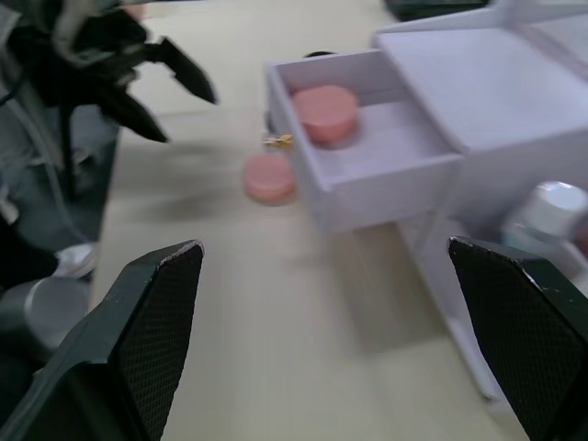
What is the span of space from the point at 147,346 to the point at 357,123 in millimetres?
257

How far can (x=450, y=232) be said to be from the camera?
0.245 m

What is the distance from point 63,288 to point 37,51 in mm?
259

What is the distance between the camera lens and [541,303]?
0.066 metres

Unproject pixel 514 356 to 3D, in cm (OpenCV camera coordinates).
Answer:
(4.5, 2.9, 7.4)

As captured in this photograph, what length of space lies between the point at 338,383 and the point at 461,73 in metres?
0.235

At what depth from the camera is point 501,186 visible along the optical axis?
0.747 ft

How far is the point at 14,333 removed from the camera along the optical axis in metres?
0.366

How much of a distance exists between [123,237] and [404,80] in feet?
0.852

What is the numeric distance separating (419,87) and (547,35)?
133 mm

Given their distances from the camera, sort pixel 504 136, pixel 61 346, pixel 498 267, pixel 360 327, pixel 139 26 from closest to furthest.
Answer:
pixel 61 346 < pixel 498 267 < pixel 504 136 < pixel 360 327 < pixel 139 26

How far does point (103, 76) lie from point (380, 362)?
0.966ft

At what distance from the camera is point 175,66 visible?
0.336 meters

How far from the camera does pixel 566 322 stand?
61mm

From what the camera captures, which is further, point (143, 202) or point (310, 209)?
point (143, 202)

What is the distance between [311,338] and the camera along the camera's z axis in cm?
25.4

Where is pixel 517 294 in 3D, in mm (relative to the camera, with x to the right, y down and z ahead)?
(45, 15, 73)

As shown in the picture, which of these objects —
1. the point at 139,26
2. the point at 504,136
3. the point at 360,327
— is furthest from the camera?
the point at 139,26

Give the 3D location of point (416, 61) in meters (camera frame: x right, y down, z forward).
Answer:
(0.090, -0.119, 0.271)

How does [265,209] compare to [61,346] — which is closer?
[61,346]

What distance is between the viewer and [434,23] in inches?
11.87

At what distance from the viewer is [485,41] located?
29.6 centimetres

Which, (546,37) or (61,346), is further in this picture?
(546,37)
